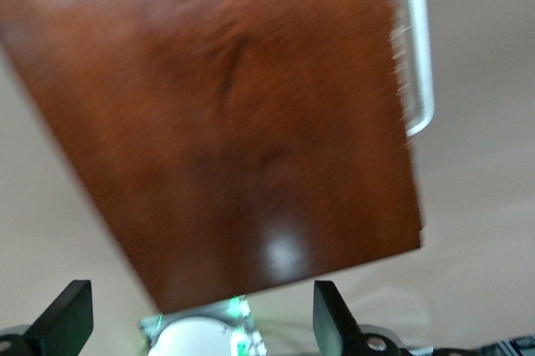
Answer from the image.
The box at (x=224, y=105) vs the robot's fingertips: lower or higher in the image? Higher
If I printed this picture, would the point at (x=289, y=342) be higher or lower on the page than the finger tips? Lower
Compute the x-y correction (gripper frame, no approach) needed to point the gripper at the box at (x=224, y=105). 0.008m to the right, then 0.083m up
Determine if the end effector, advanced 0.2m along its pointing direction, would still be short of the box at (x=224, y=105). No
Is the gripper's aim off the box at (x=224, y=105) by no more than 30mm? No
